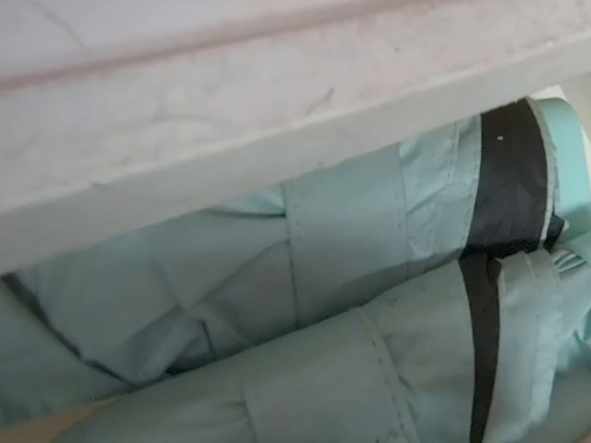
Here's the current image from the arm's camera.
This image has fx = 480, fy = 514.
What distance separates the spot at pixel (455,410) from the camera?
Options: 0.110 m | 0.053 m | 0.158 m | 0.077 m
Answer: 0.110 m
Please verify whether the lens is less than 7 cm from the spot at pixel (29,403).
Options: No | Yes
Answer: No
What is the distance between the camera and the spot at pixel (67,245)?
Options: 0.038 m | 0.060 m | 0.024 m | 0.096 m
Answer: 0.096 m
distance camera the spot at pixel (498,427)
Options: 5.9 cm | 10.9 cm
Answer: 10.9 cm
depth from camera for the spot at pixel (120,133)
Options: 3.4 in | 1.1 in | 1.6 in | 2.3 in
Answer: 3.4 in
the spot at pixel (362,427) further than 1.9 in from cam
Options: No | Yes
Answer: Yes
